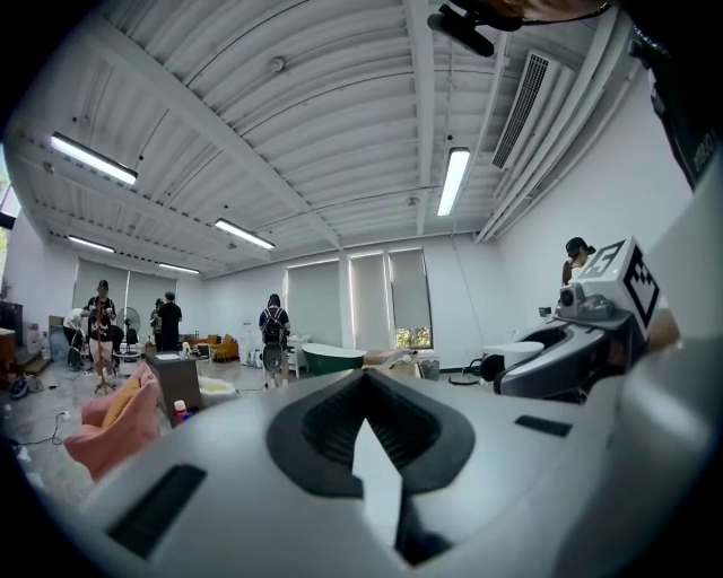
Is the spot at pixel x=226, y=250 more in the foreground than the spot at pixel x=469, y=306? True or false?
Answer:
false
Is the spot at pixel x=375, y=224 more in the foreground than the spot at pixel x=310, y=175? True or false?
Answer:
false
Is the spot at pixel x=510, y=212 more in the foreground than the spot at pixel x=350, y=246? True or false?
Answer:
true
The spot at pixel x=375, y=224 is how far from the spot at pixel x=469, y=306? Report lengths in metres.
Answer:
about 2.5m
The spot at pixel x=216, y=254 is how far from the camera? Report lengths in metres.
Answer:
about 3.7m
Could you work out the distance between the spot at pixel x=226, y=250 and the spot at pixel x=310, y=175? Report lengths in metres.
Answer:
about 3.2m
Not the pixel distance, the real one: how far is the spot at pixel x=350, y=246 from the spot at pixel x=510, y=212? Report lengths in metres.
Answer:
about 3.0m
